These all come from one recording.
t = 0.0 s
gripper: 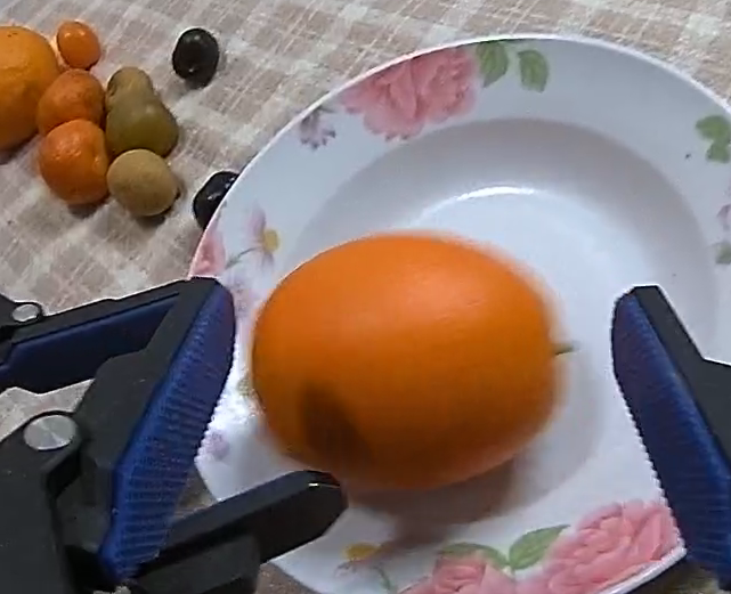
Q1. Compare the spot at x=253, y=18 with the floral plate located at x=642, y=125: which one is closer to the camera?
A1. The floral plate located at x=642, y=125.

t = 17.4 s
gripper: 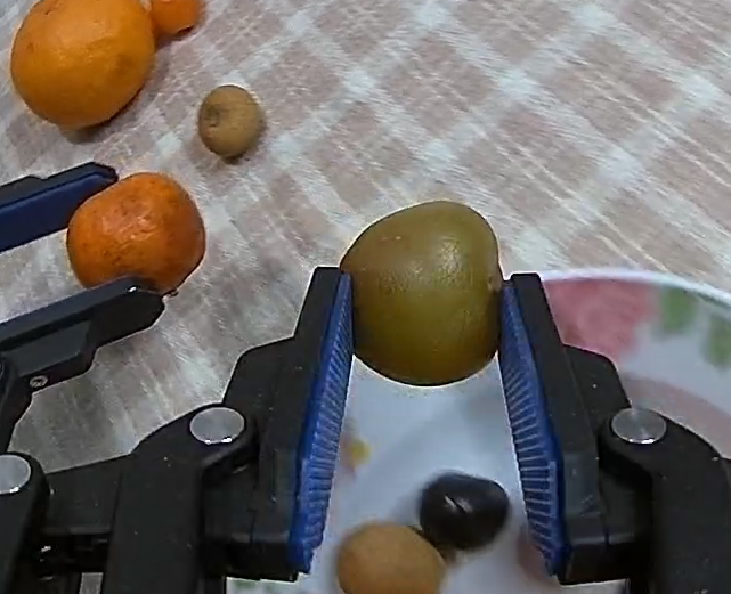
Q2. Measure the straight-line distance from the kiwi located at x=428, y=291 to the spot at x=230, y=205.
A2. 6.5 inches.

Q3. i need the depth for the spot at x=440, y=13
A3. 10.0 inches.

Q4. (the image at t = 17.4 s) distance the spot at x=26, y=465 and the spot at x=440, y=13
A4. 9.1 inches.

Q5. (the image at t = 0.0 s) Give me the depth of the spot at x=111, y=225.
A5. 11.7 inches.

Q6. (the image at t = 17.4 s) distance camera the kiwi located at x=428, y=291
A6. 4.7 inches.

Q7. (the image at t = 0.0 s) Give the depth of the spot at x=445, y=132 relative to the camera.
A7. 9.0 inches.

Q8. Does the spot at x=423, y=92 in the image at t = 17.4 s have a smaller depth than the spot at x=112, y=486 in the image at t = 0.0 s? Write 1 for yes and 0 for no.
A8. 0

